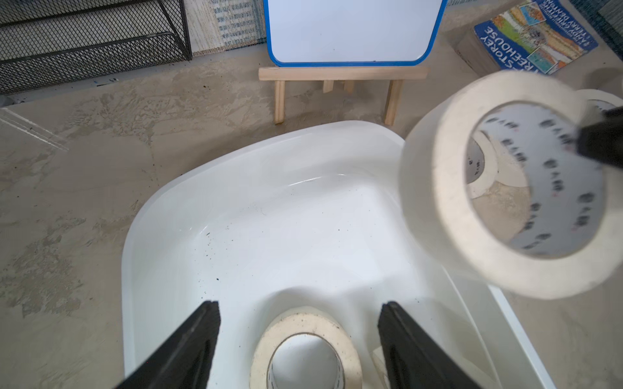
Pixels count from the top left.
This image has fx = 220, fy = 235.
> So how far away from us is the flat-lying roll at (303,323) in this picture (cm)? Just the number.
23.5
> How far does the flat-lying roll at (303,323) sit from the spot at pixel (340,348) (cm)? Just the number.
4.5
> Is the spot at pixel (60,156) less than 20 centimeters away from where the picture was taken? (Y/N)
N
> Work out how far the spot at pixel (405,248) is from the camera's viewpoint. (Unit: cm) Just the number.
29.2
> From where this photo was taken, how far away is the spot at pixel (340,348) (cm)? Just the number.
22.9
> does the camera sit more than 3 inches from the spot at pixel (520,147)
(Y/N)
Y
